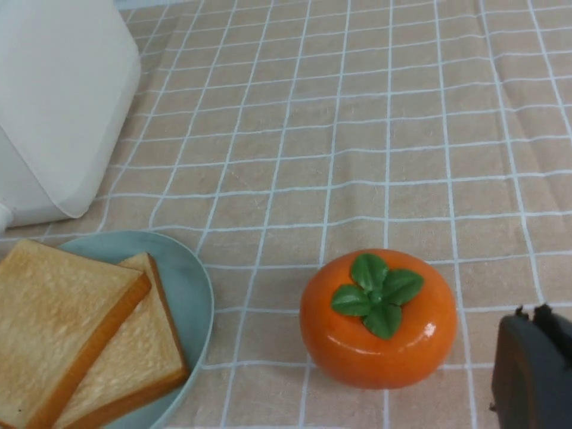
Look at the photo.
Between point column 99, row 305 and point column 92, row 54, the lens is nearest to point column 99, row 305.
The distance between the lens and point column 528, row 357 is 3.5 in.
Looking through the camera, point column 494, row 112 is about 18.0 in away.
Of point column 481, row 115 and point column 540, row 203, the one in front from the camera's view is point column 540, row 203.
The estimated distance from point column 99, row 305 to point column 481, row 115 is 13.3 in.
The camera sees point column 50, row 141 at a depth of 16.3 in.
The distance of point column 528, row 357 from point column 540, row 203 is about 12.8 in.
